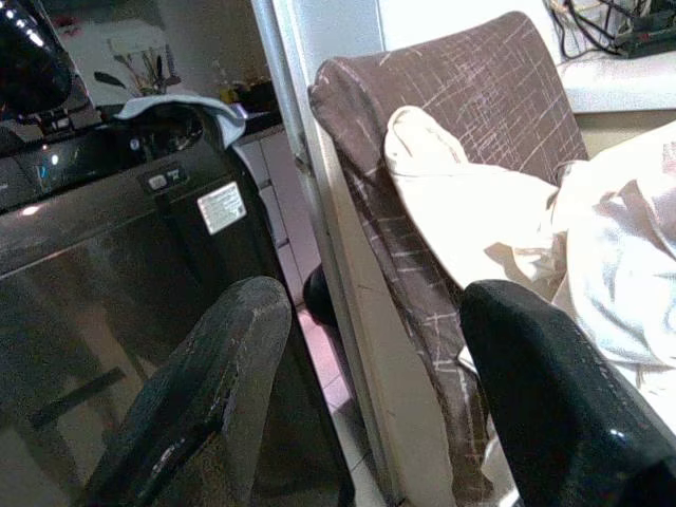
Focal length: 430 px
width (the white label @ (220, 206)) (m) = 0.056
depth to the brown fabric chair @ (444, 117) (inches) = 15.0
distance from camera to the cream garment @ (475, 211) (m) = 0.334
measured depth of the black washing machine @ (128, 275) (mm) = 460
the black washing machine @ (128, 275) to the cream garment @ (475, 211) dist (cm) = 36.4
